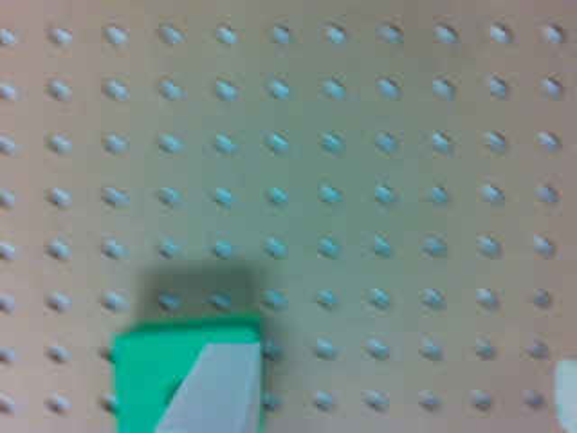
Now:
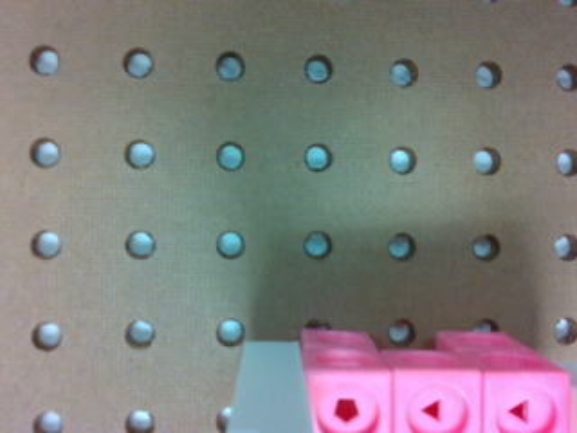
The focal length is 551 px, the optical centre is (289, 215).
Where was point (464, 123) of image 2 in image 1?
out of view
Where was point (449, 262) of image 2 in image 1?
out of view
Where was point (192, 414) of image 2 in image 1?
out of view
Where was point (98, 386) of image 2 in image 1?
out of view
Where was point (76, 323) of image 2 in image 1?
out of view
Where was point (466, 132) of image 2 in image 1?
out of view
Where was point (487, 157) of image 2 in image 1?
out of view
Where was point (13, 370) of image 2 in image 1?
out of view
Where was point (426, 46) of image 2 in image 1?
out of view
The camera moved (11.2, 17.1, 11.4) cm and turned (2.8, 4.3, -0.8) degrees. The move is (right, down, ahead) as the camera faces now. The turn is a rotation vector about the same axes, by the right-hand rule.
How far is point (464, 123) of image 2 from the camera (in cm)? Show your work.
In image 1: out of view, so can't triangulate
Depth ≈ 16.4 cm
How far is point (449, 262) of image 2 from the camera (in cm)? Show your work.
In image 1: out of view, so can't triangulate
Depth ≈ 16.5 cm
